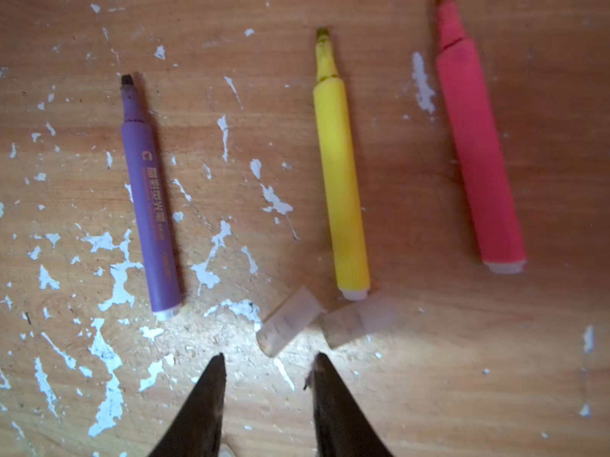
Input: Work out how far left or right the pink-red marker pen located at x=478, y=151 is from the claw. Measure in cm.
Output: 9.4 centimetres right
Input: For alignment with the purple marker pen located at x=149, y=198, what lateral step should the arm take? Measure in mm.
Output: 60 millimetres left
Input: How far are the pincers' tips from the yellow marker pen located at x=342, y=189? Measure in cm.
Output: 7.8 centimetres
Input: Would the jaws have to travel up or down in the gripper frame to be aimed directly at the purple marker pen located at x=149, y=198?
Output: Up
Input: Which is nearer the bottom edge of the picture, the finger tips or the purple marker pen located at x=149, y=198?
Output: The finger tips
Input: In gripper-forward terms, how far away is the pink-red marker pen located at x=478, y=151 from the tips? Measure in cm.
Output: 5.2 centimetres
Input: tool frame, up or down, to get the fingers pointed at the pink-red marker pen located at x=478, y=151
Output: Up
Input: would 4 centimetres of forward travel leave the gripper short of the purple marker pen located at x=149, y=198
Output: Yes
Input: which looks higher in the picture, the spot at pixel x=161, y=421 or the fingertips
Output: The fingertips
